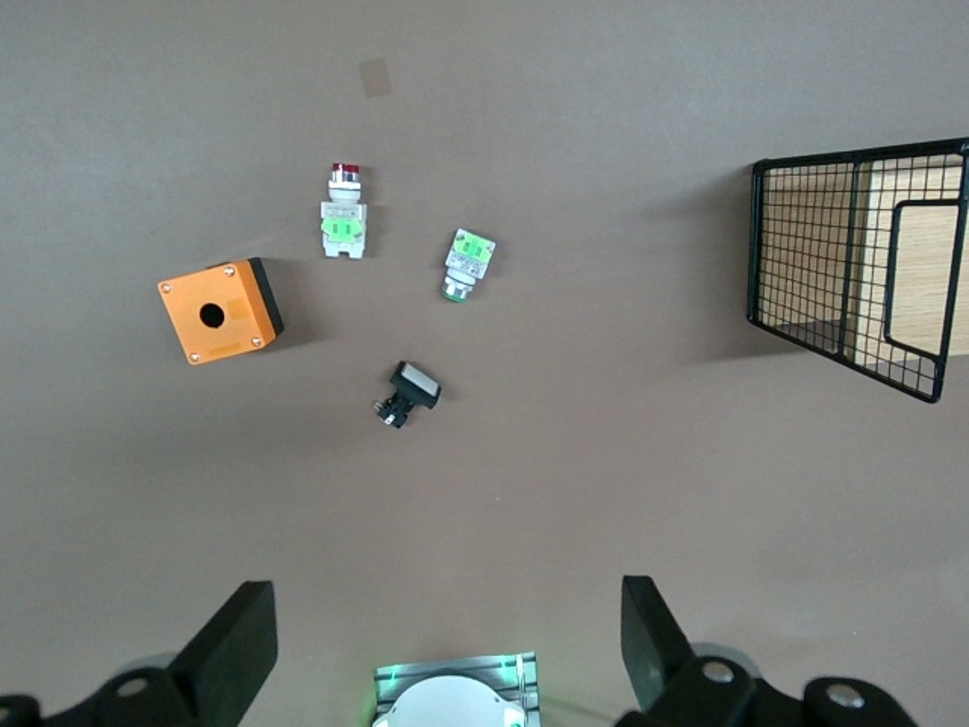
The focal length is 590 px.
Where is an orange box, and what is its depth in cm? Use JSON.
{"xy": [223, 311], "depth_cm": 51.3}
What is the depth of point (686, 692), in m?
0.100
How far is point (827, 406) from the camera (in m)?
0.631
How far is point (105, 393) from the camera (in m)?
0.592
